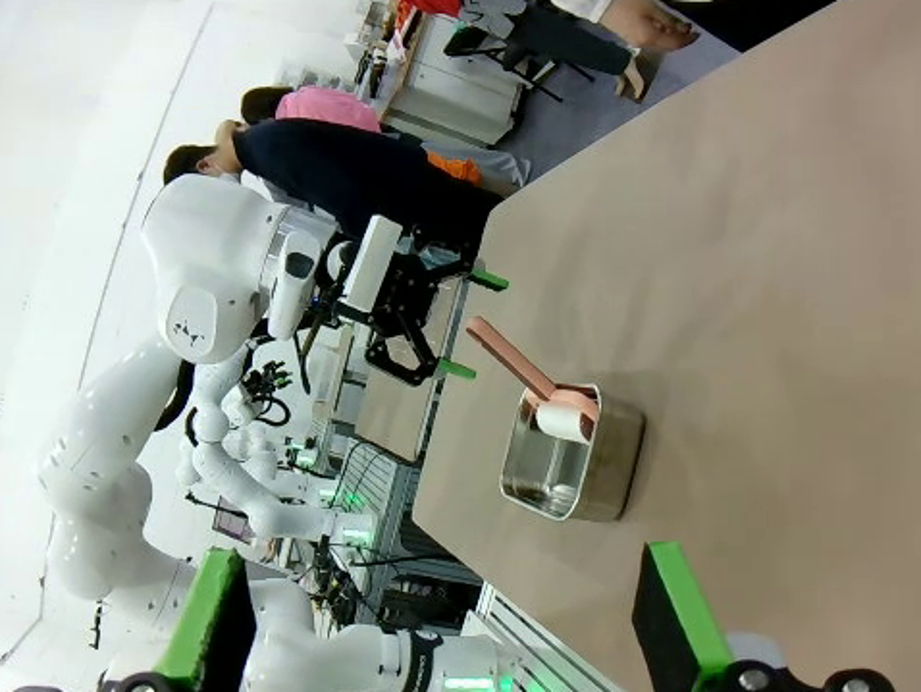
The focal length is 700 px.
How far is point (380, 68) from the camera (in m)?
3.763
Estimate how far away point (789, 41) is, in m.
0.524
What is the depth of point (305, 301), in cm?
59.9
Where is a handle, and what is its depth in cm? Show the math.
Position in the image: (499, 347)
Opposite edges: (469, 320), (552, 394)
Span in pixels = √((552 - 469)² + (394 - 320)²) = 111 px
Real span ≈ 10.7 cm
Distance = focal length × real span / span in pixels = 700 × 10.7 / 111 = 67.5 cm
